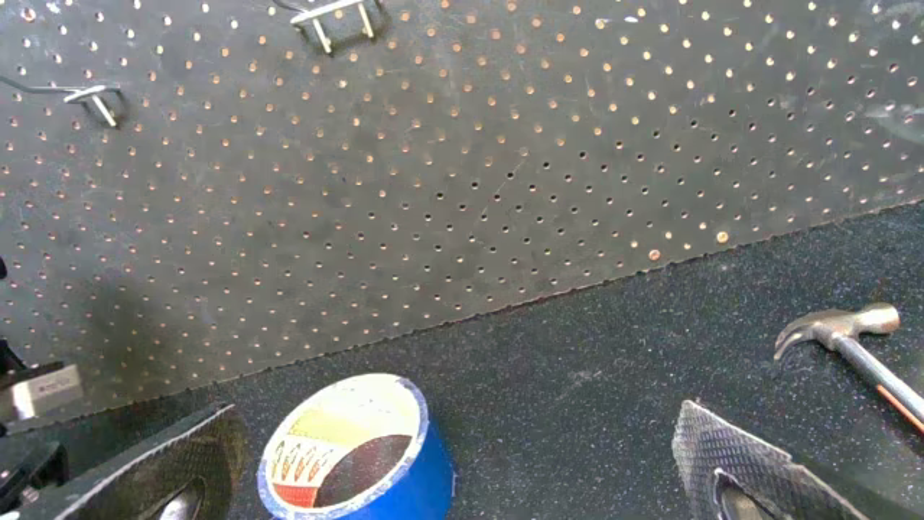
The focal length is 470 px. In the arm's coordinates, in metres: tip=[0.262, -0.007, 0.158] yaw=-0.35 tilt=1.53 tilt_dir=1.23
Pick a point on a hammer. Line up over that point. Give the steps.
Hammer: at (845, 340)
Spot straight below the gripper: below the image
Error right in the image ≈ 0.170 m
Error up in the image ≈ 0.126 m
Image right, in the arm's axes = (cos(yaw), sin(yaw)) = (cos(-0.35), sin(-0.35)) = (0.939, -0.343)
Image up, in the arm's axes = (-sin(yaw), cos(yaw)) = (0.343, 0.939)
Move = error right × image right + error up × image up = 0.170 × (0.939, -0.343) + 0.126 × (0.343, 0.939) = (0.203, 0.060) m
Goal = tip + move = (0.262, -0.007) + (0.203, 0.060) = (0.465, 0.053) m
Distance to move = √(0.203² + 0.060²) = 0.212 m
Lined up before the move (within 0.02 m)? 0.212 ≥ 0.02, so no
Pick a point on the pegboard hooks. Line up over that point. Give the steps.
Pegboard hooks: at (321, 33)
Spot straight below the gripper: below the image
Error right in the image ≈ -0.072 m
Error up in the image ≈ 0.248 m
Image right, in the arm's axes = (cos(yaw), sin(yaw)) = (cos(-0.35), sin(-0.35)) = (0.939, -0.343)
Image up, in the arm's axes = (-sin(yaw), cos(yaw)) = (0.343, 0.939)
Move = error right × image right + error up × image up = -0.072 × (0.939, -0.343) + 0.248 × (0.343, 0.939) = (0.017, 0.258) m
Goal = tip + move = (0.262, -0.007) + (0.017, 0.258) = (0.279, 0.251) m
Distance to move = √(0.017² + 0.258²) = 0.259 m
Lined up before the move (within 0.02 m)? 0.259 ≥ 0.02, so no
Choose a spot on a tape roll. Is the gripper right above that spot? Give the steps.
Tape roll: at (354, 455)
Spot straight below the gripper: below the image
Error right in the image ≈ -0.113 m
Error up in the image ≈ 0.120 m
Image right, in the arm's axes = (cos(yaw), sin(yaw)) = (cos(-0.35), sin(-0.35)) = (0.939, -0.343)
Image up, in the arm's axes = (-sin(yaw), cos(yaw)) = (0.343, 0.939)
Move = error right × image right + error up × image up = -0.113 × (0.939, -0.343) + 0.120 × (0.343, 0.939) = (-0.065, 0.151) m
Goal = tip + move = (0.262, -0.007) + (-0.065, 0.151) = (0.197, 0.144) m
Distance to move = √((-0.065)² + 0.151²) = 0.164 m
Lined up (within 0.02 m)? 0.164 ≥ 0.02, so no
